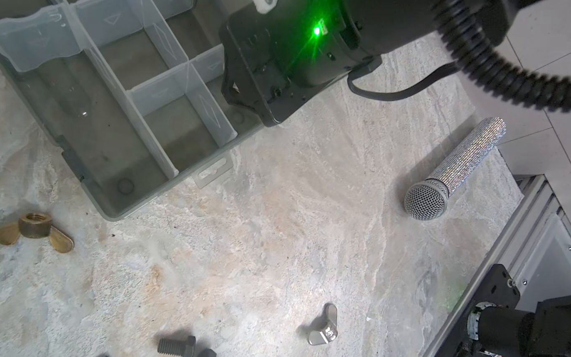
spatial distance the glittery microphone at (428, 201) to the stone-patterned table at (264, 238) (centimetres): 22.9
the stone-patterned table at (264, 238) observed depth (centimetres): 31.2
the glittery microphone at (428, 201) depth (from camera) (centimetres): 38.9
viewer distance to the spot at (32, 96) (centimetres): 24.5
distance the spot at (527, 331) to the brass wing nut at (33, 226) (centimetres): 56.1
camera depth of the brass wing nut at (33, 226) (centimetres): 20.7
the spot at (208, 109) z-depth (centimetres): 27.9
